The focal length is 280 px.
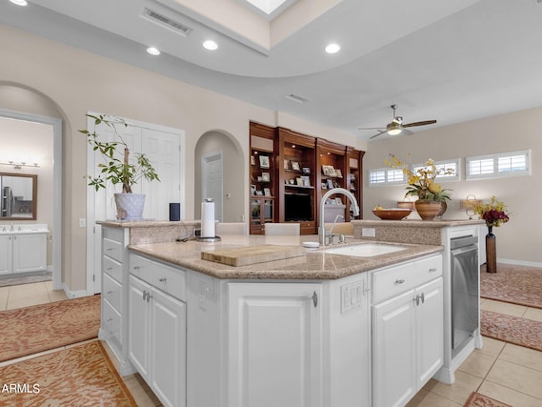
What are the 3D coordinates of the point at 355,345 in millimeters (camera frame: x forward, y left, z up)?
(1227, -374, -626)

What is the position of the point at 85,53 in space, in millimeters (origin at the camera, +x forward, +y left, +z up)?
(3613, 2363, 1904)

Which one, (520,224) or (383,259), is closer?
(383,259)

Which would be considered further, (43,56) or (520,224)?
(520,224)

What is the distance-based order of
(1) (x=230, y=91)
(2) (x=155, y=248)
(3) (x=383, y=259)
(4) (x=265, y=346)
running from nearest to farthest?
1. (4) (x=265, y=346)
2. (3) (x=383, y=259)
3. (2) (x=155, y=248)
4. (1) (x=230, y=91)

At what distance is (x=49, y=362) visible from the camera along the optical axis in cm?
215

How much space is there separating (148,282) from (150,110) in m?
3.24

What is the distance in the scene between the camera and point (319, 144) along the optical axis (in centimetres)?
680

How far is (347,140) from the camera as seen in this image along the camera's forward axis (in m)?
7.61

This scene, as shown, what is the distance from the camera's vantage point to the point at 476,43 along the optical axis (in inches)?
130

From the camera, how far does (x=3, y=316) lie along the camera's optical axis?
2.99 metres

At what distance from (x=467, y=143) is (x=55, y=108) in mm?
7789

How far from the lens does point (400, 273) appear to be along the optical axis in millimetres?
1497

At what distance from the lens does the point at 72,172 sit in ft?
11.6

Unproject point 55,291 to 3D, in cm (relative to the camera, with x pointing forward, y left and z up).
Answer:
(392, 297, -121)

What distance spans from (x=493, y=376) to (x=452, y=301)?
615 mm

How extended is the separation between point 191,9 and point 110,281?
2478 mm

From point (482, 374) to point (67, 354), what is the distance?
314cm

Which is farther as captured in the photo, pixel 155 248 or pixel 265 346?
pixel 155 248

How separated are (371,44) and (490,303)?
3350 millimetres

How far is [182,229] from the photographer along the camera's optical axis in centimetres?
232

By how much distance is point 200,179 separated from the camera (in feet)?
21.2

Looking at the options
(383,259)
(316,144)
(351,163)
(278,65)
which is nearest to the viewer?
(383,259)
